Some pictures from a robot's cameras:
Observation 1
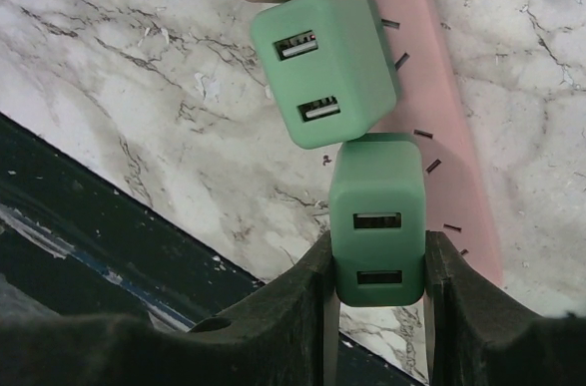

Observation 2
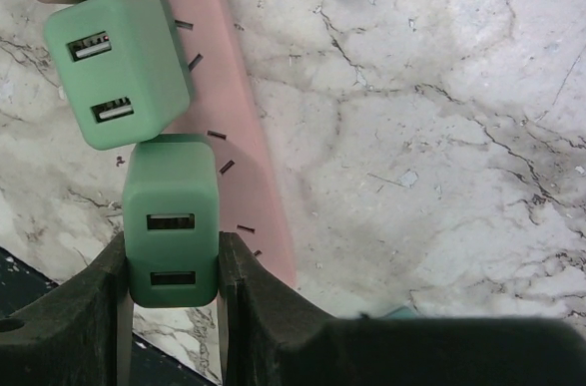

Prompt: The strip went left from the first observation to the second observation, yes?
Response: yes

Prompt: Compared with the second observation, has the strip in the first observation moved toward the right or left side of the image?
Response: right

